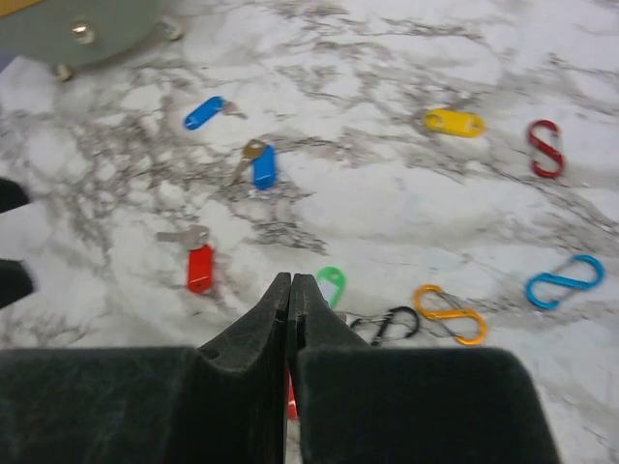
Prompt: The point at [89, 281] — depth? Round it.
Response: Somewhere near 34 centimeters.

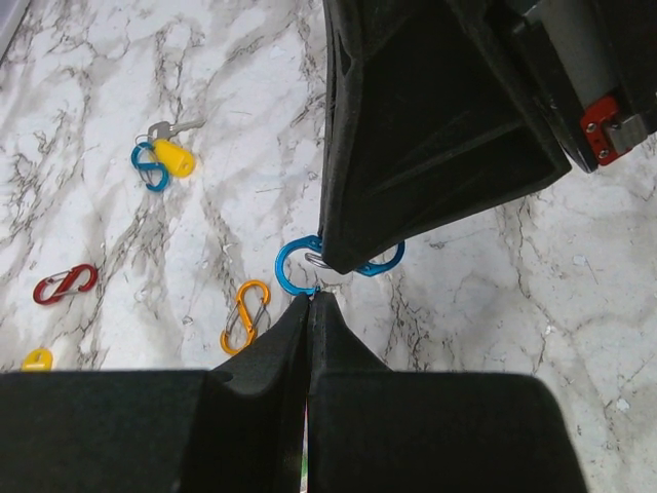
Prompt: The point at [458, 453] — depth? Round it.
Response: Somewhere near 3 centimeters.

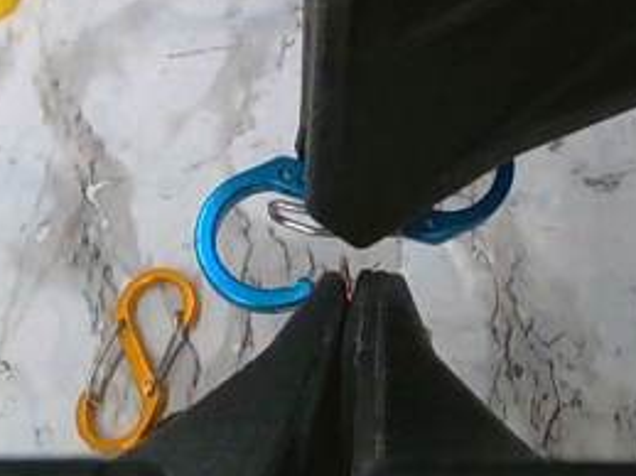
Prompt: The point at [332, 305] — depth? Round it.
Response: Somewhere near 13 centimeters.

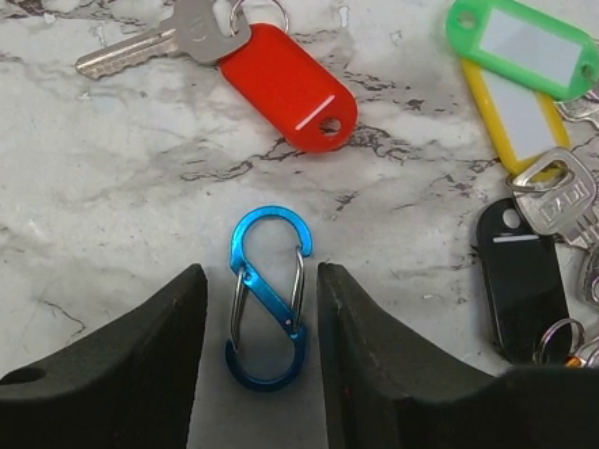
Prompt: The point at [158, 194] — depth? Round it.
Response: Somewhere near 15 centimeters.

